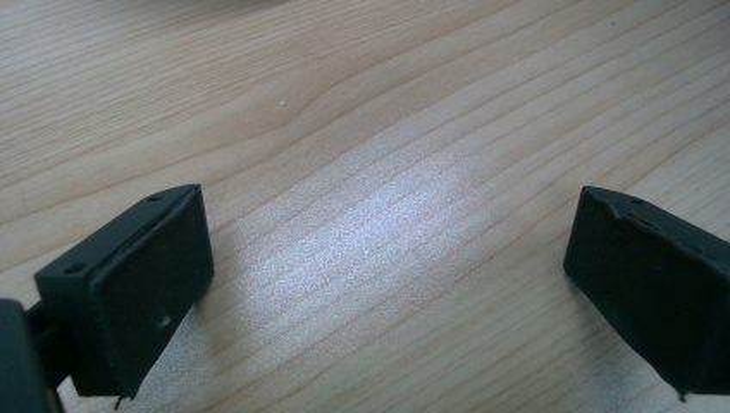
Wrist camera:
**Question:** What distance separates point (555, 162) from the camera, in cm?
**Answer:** About 11.1 centimeters.

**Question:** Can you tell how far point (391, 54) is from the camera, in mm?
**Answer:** About 126 millimeters.

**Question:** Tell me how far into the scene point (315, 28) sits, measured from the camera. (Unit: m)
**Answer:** About 0.130 meters.

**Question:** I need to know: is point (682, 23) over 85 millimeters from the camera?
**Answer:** Yep.

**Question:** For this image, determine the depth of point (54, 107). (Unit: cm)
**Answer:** About 11.5 centimeters.

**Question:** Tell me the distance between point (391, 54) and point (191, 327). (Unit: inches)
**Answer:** About 4.0 inches.

